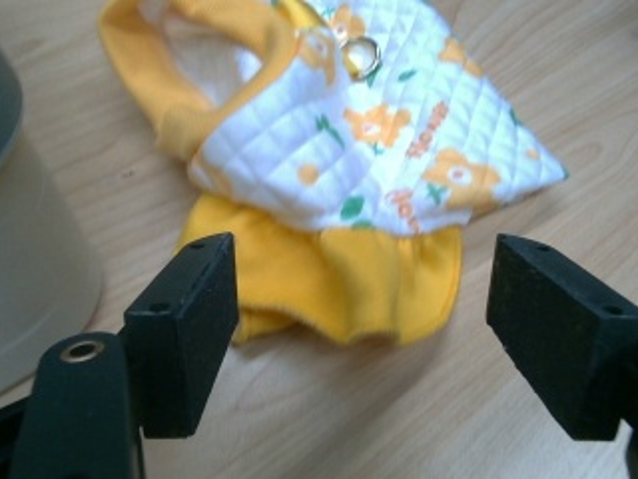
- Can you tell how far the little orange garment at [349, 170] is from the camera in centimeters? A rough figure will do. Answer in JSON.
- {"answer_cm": 14}
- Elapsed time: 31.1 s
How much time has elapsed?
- The elapsed time is 31.1 s.
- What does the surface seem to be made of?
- Wood or wood-look laminate
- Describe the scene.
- A small quilted garment with a flower print and a ruffled hem lies on a flat surface with a wood-grain look. Two dark gripper jaws reach in from the left and right, on either side of the hem. Part of a pale, rounded object shows at the left edge.
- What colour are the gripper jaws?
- The gripper jaws are black.
